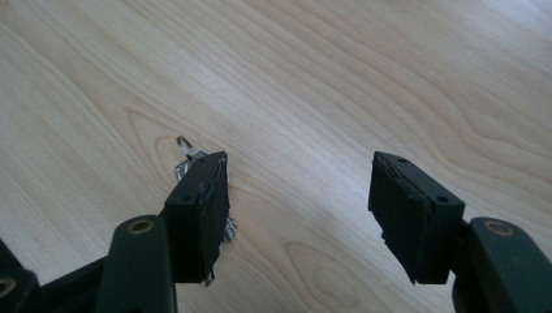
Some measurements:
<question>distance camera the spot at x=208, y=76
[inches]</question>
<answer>Its depth is about 7.3 inches.</answer>
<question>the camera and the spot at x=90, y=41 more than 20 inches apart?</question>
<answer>no</answer>
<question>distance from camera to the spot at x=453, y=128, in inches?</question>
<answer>6.6 inches or so.</answer>
